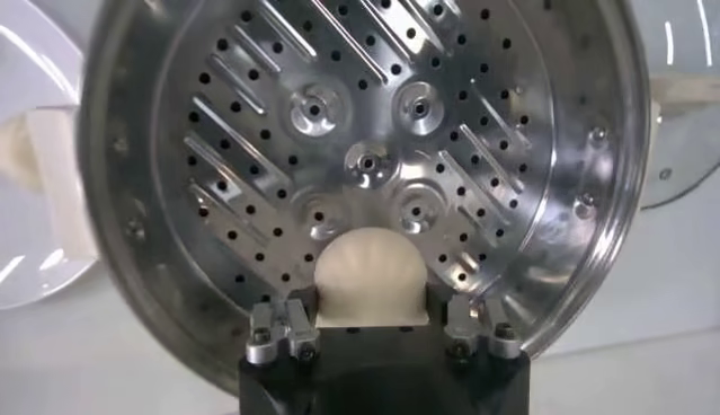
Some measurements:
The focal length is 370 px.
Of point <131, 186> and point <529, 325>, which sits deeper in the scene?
Point <529, 325>
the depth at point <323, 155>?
25.1 centimeters
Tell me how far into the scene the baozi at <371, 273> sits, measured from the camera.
23.1 centimeters
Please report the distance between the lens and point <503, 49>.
24.8 centimeters
